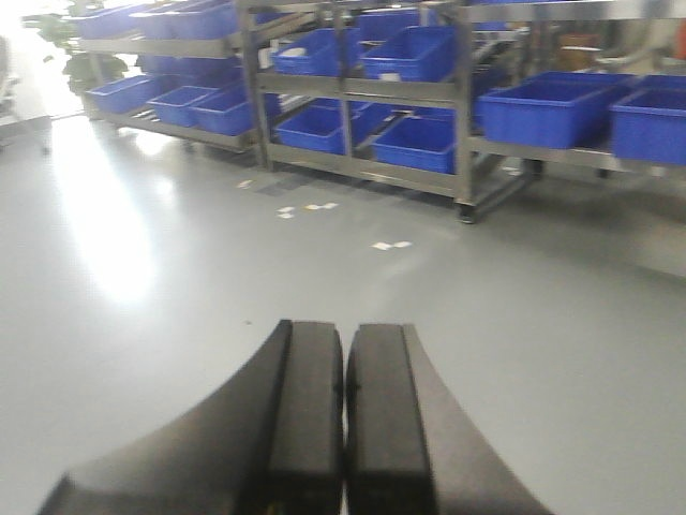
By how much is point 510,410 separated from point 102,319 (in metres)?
1.576

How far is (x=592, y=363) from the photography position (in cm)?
142.8

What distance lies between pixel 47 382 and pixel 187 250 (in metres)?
0.850

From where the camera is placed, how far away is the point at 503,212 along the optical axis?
196.4 centimetres

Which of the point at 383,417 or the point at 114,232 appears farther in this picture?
the point at 114,232

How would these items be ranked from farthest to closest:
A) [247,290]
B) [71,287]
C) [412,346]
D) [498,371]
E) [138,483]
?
1. [71,287]
2. [247,290]
3. [498,371]
4. [412,346]
5. [138,483]

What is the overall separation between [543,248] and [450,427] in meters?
1.915

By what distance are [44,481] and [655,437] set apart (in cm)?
162.7

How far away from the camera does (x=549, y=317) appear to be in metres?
1.566

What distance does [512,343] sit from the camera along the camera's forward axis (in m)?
1.524

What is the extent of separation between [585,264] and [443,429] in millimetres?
1829

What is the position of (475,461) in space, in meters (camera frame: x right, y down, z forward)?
(0.020, 0.032, 0.075)

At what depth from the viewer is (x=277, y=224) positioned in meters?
2.526

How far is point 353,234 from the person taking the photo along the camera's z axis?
2.111m

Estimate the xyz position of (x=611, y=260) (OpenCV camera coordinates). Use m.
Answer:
(0.953, 0.095, 1.820)

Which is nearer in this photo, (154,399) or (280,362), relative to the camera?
(280,362)

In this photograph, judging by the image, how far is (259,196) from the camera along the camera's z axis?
2909 millimetres

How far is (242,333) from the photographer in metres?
1.870

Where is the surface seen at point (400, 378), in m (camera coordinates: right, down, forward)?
(0.012, 0.026, 0.095)

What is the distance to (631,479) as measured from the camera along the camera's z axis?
1.182 m

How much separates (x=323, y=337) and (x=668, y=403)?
60.72 inches

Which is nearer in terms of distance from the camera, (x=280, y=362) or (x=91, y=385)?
(x=280, y=362)

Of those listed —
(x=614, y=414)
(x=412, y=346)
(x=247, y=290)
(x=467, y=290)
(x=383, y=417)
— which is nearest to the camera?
(x=383, y=417)
